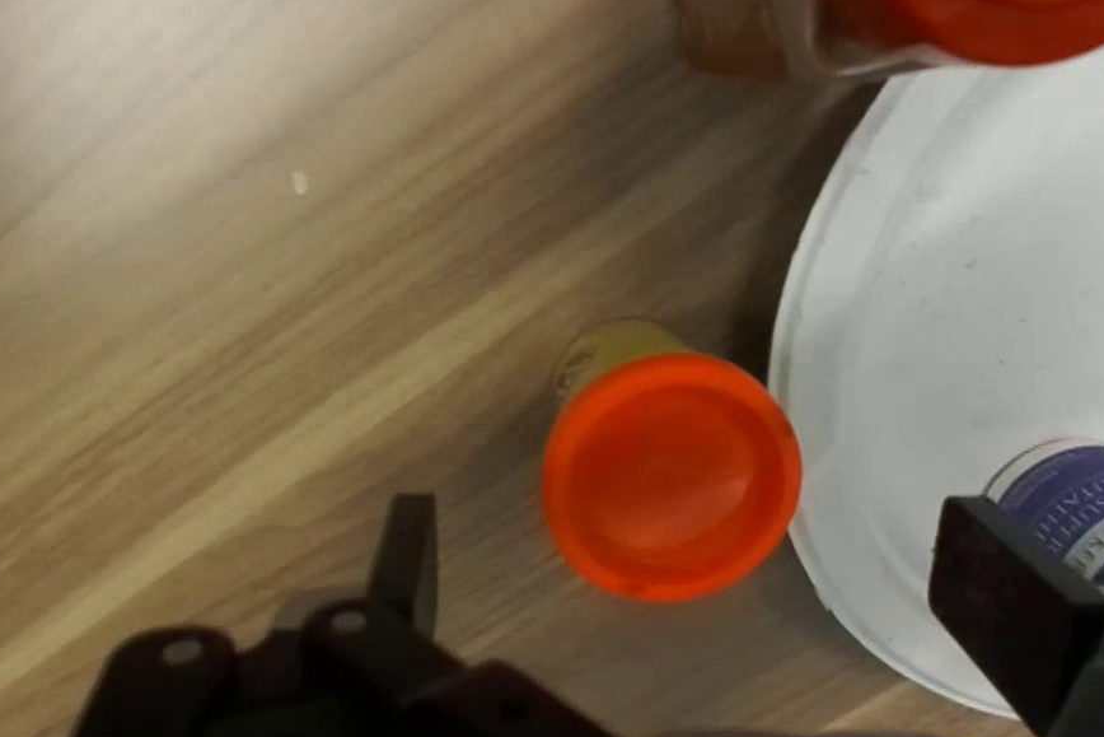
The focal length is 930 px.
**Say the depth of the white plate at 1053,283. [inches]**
~8.9 in

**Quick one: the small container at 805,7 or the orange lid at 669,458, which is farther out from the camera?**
the orange lid

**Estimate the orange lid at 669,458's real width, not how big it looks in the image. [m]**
~0.050 m

